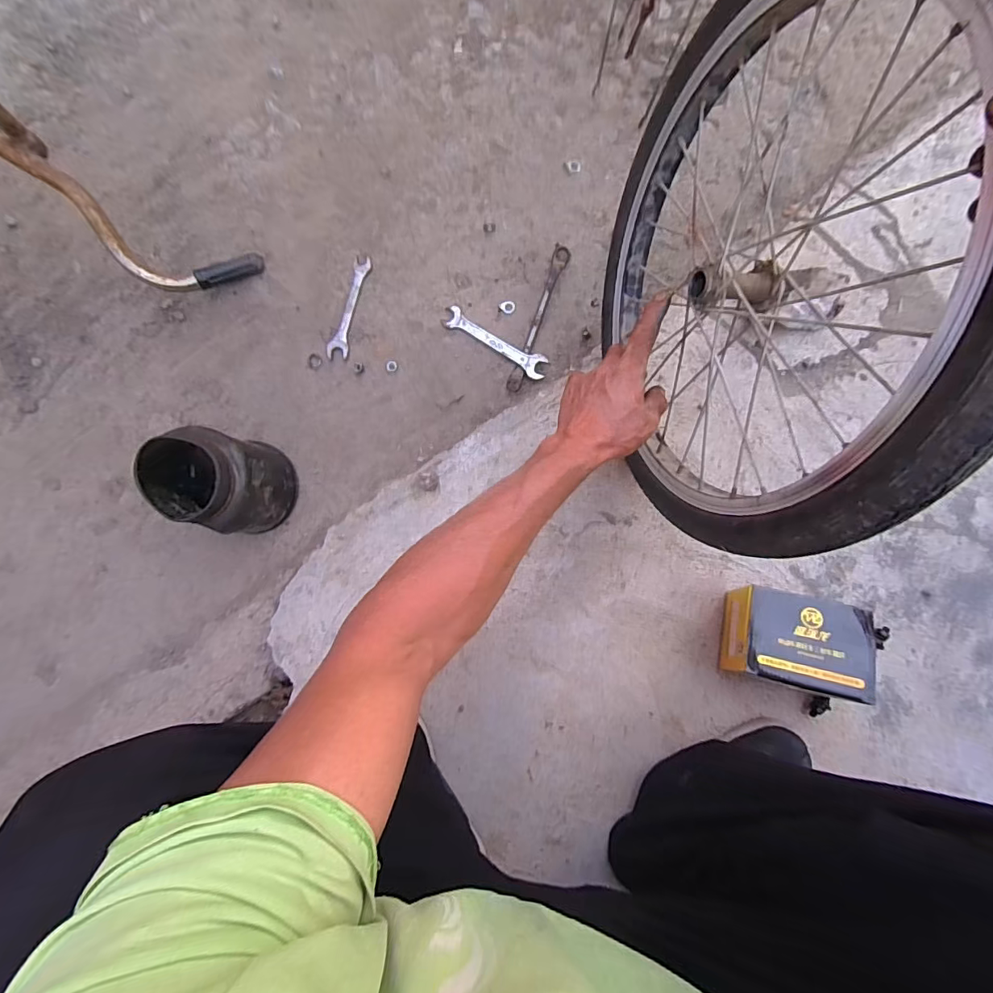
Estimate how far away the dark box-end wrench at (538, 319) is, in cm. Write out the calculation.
Opposite edges: (565, 246), (513, 393)
Real span across the line of sight ≈ 23.3 cm
Span in pixels = √((565 - 513)² + (393 - 246)²) = 156 px
Focal length ≈ 470 px
Depth = focal length · real span / span in pixels = 470 · 23.3 / 156 = 70.2 cm
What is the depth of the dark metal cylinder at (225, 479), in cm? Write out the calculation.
Opposite edges: (133, 460), (296, 501)
Real span across the line of sight ≈ 22.9 cm
Span in pixels = √((296 - 133)² + (501 - 460)²) = 168 px
Depth = focal length · real span / span in pixels = 470 · 22.9 / 168 = 64.1 cm
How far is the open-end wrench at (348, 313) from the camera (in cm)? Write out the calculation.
Opposite edges: (358, 261), (332, 359)
Real span across the line of sight ≈ 15.6 cm
Span in pixels = √((358 - 332)² + (359 - 261)²) = 101 px
Depth = focal length · real span / span in pixels = 470 · 15.6 / 101 = 72.6 cm
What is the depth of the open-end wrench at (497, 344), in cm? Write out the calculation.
Opposite edges: (447, 318), (545, 374)
Real span across the line of sight ≈ 16.9 cm
Span in pixels = √((545 - 447)² + (374 - 318)²) = 113 px
Depth = focal length · real span / span in pixels = 470 · 16.9 / 113 = 70.3 cm
